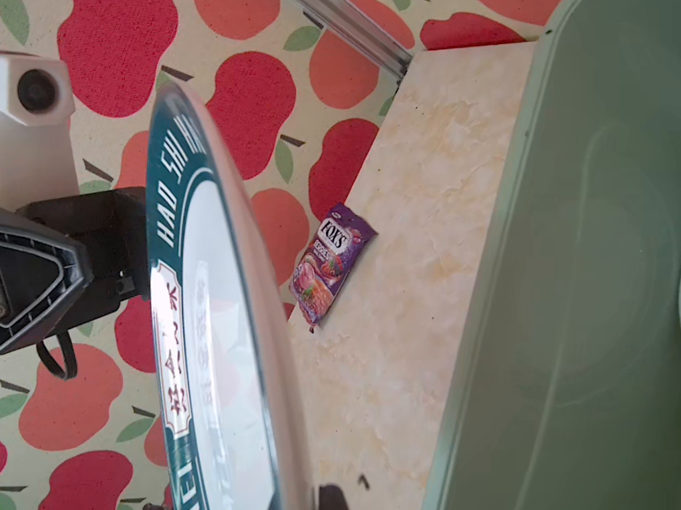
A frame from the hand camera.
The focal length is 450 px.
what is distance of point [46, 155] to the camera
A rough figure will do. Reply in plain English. It's 240mm away.
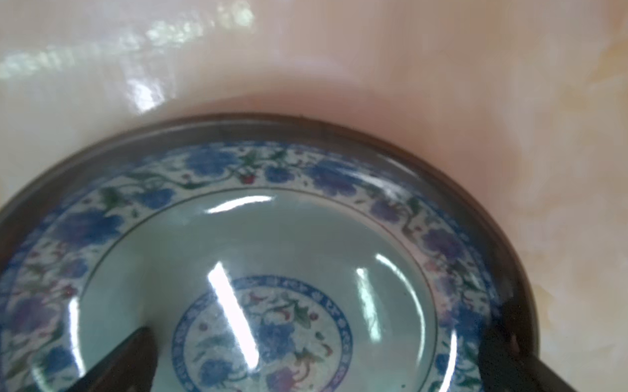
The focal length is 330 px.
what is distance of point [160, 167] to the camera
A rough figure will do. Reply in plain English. It's 77mm away.
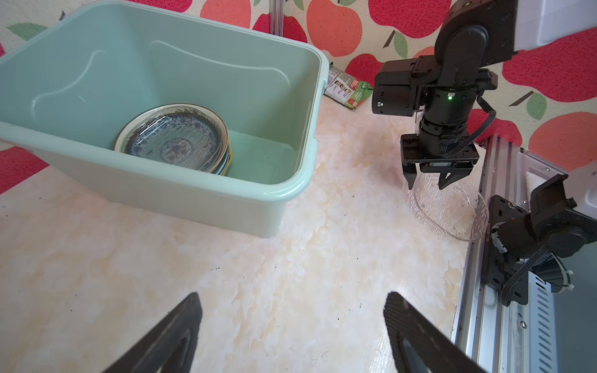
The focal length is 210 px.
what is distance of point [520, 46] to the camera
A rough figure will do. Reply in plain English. It's 195mm away.
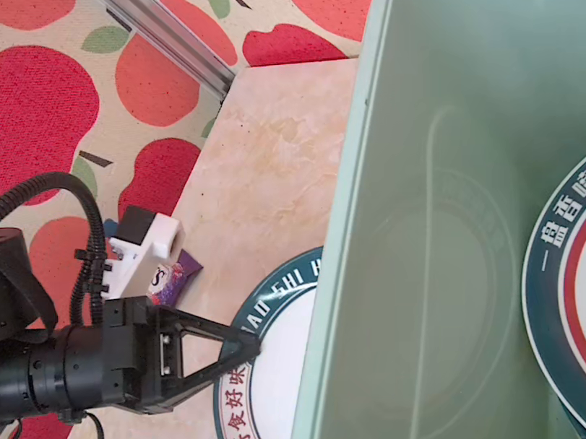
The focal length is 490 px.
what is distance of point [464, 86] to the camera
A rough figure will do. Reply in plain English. It's 243mm away.
